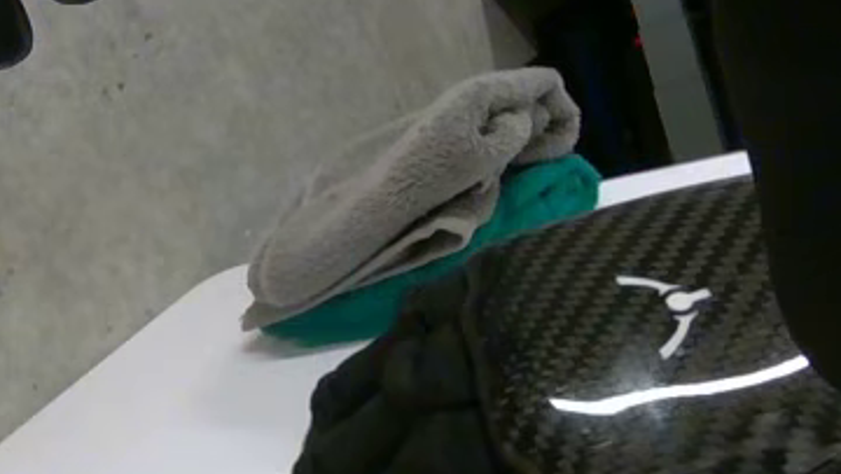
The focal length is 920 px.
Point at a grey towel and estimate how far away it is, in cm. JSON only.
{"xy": [409, 190], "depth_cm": 52.7}
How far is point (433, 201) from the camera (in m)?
0.532
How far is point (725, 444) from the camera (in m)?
0.174
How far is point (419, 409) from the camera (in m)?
0.207
